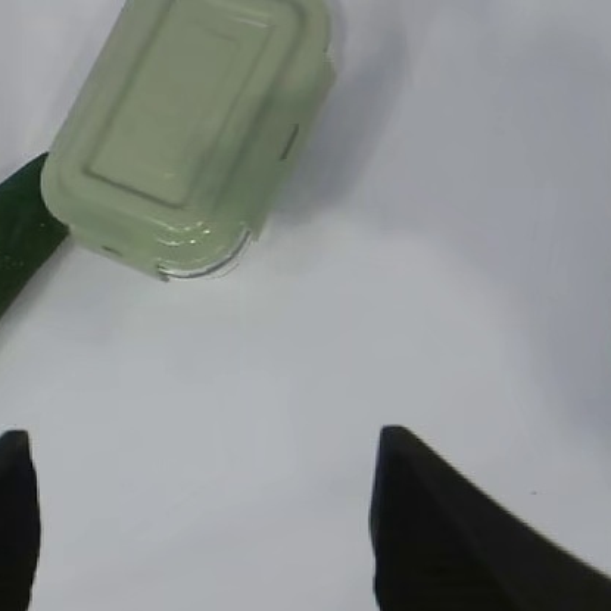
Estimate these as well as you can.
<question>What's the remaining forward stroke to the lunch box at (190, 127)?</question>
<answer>219 millimetres</answer>
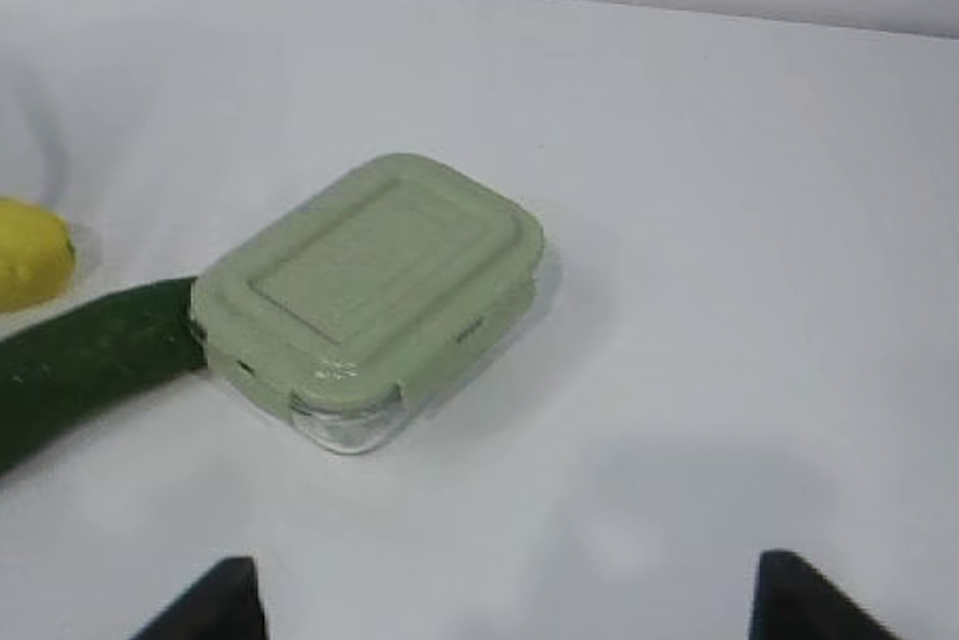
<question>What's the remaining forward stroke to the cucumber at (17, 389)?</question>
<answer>276 millimetres</answer>
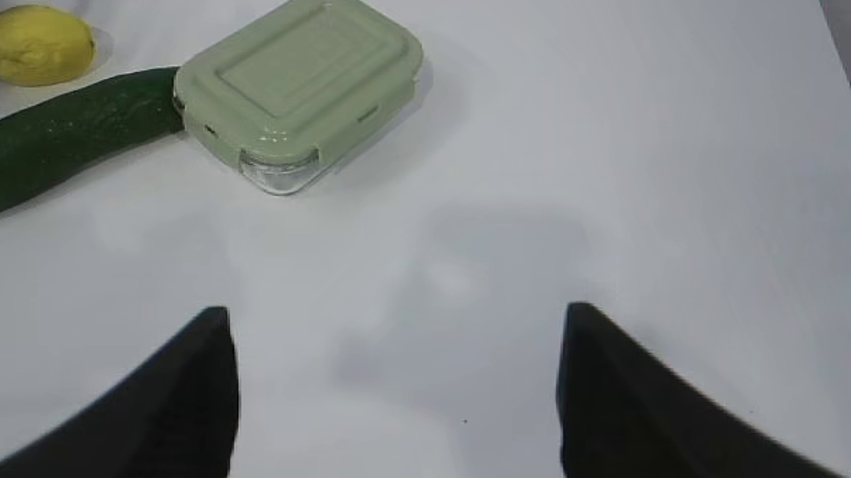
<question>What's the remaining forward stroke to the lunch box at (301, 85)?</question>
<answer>294 millimetres</answer>
